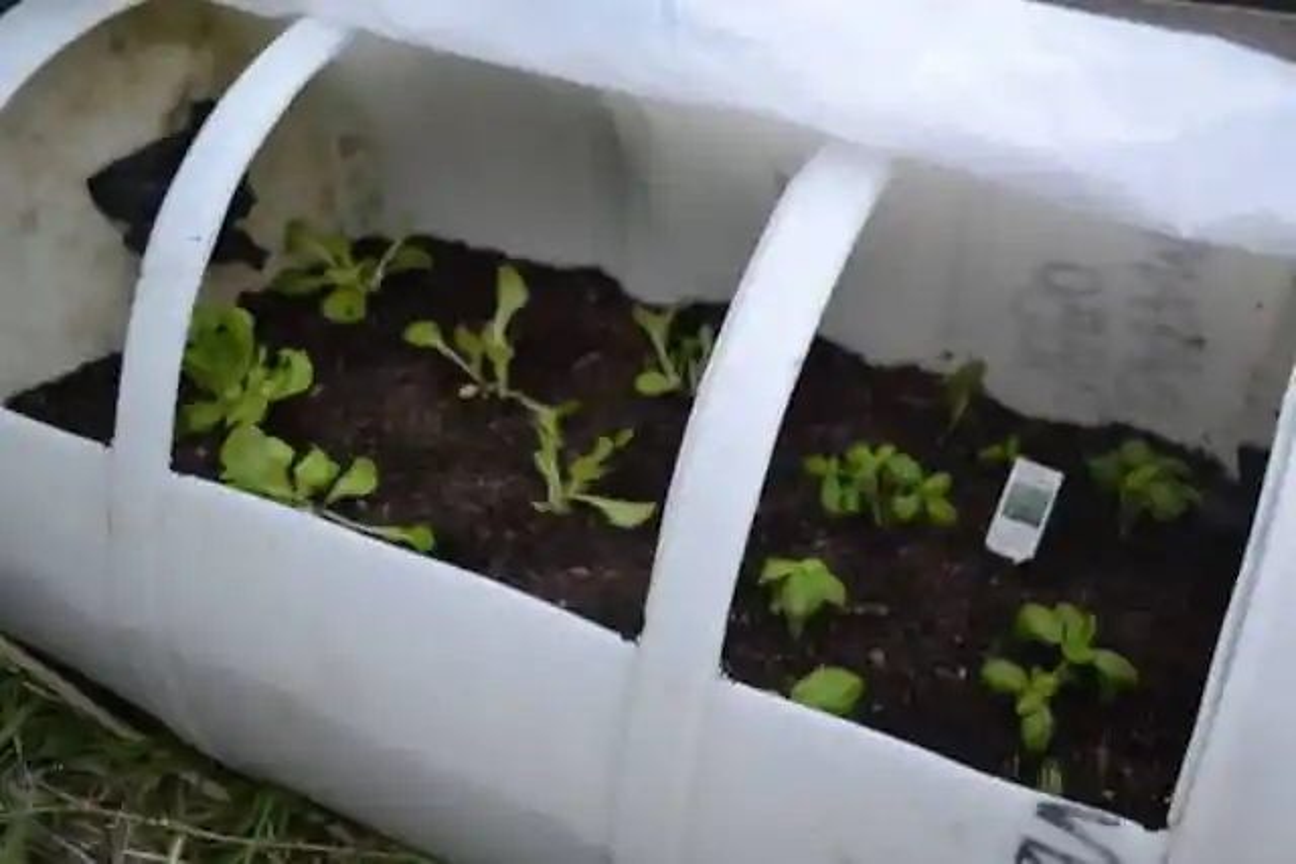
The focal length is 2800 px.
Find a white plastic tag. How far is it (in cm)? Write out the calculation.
Position in the image: (1023, 510)
Edges: (1005, 557), (1039, 464)
Size in pixels = √((1039 − 1005)² + (557 − 464)²) = 99 px
True size ≈ 6.5 cm
Depth = focal length × true size ÷ size in pixels = 2800 × 6.5 ÷ 99 = 183.8 cm
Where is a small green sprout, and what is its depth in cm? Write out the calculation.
Position in the image: (308, 482)
Edges: (223, 446), (434, 537)
Size in pixels = √((434 − 223)² + (537 − 446)²) = 230 px
True size ≈ 15.2 cm
Depth = focal length × true size ÷ size in pixels = 2800 × 15.2 ÷ 230 = 185.0 cm
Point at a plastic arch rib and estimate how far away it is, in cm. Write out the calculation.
Position in the image: (175, 306)
Edges: (156, 707), (290, 27)
Size in pixels = √((290 − 156)² + (707 − 27)²) = 693 px
True size ≈ 44.0 cm
Depth = focal length × true size ÷ size in pixels = 2800 × 44.0 ÷ 693 = 177.8 cm
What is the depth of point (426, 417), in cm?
197.9
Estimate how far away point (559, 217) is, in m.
2.097
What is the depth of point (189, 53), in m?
2.030
